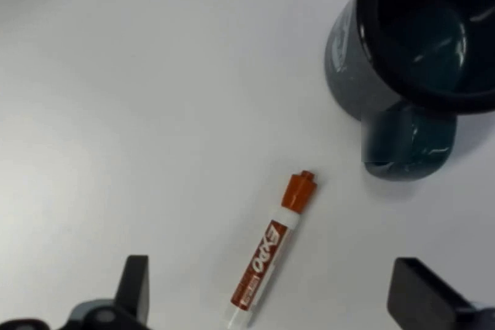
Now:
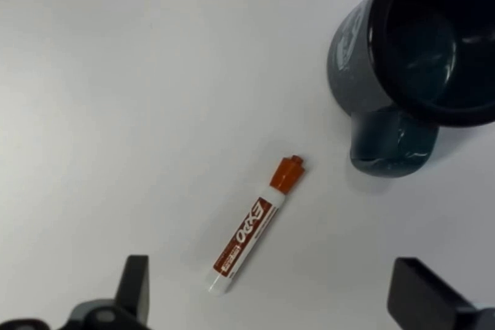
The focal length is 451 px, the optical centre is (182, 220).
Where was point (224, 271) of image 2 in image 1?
[243, 304]
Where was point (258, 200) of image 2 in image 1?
[271, 223]
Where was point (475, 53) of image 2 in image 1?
[488, 31]
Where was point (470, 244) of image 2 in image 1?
out of view
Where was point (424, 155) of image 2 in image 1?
[444, 151]
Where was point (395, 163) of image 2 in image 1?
[412, 164]
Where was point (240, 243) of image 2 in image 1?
[257, 272]
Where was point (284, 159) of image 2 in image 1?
[293, 176]
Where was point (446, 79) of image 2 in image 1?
[460, 65]
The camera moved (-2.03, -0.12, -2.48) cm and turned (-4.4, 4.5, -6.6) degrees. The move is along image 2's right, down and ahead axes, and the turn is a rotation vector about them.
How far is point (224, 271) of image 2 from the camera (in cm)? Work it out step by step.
Same point in image 1: (243, 304)
Lens distortion: small
Without the rotation = (243, 304) rotated by (4.4, -4.5, 6.6) degrees = (199, 273)
Shift in x = 199 − 224 = -25 px
Pixels from centre = 199 − 182 = 17 px
Depth = (focal length × move right − pixels from centre × move ahead) / shift = (451 × (-2.03) − 17 × (-2.48)) / (-25) = (-915.53 − (-42.16)) / (-25) = -873.37 / (-25) = 34.9 cm
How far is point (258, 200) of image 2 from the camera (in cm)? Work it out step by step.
Same point in image 1: (271, 223)
Lens distortion: small
Without the rotation = (271, 223) rotated by (4.4, -4.5, 6.6) degrees = (236, 197)
Shift in x = 236 − 258 = -22 px
Pixels from centre = 236 − 182 = 54 px
Depth = (focal length × move right − pixels from centre × move ahead) / shift = (451 × (-2.03) − 54 × (-2.48)) / (-22) = (-915.53 − (-133.92)) / (-22) = -781.61 / (-22) = 35.5 cm
